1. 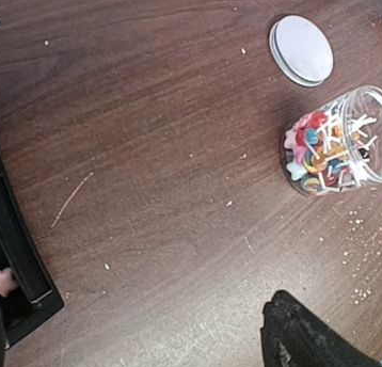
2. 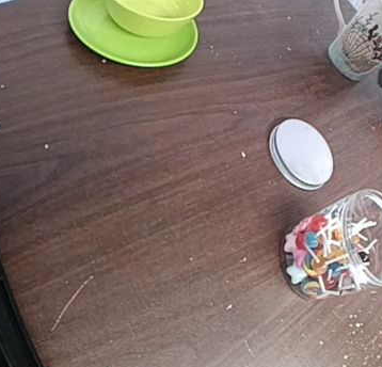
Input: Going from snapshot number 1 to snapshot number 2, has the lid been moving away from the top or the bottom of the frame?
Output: the top
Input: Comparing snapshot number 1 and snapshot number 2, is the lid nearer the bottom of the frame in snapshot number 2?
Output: yes
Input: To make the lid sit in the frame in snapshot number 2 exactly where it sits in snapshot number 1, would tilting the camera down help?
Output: yes
